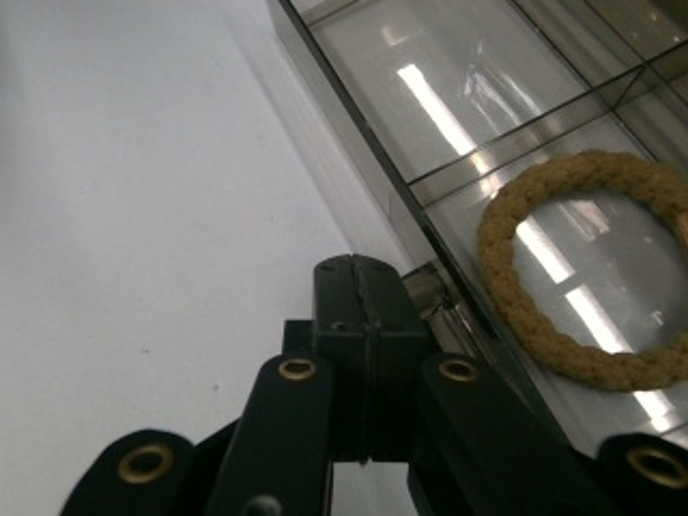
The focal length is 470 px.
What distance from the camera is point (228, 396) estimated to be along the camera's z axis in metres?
0.12

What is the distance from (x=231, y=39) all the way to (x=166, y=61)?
0.076 ft

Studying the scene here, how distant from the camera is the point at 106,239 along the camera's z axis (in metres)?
0.13

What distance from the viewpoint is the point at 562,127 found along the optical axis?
13.2cm

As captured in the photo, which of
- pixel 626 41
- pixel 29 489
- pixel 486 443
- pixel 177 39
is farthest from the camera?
pixel 177 39

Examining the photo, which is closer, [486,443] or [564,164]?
[486,443]

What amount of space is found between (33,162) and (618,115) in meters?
0.18

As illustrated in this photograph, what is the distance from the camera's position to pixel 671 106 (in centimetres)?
13.0

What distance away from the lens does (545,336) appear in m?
0.11

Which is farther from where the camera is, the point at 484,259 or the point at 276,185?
the point at 276,185

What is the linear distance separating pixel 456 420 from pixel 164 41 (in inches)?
6.21

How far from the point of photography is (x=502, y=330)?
0.11 m

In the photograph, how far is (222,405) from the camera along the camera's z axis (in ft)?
0.38

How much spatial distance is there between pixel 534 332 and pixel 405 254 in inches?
1.41

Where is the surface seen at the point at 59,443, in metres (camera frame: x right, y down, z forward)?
(-0.074, 0.049, 0.115)

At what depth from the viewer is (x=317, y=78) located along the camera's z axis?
145mm

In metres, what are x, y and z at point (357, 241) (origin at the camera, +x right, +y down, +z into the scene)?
(0.003, -0.004, 0.127)
